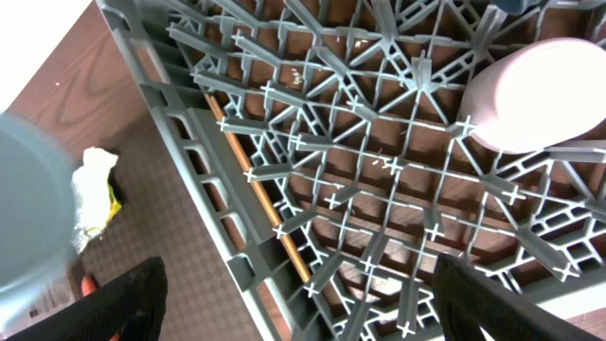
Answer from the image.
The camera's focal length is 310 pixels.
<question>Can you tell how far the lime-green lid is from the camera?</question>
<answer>I can't tell, because I don't see any lime-green lid.</answer>
<question>Which is closer to the camera if you compare the point at 105,187 and the point at 469,241?</question>
<answer>the point at 469,241</answer>
<question>Is the point at 44,24 nearer than 30 centimeters to the camera or not? True or false?</question>
<answer>false</answer>
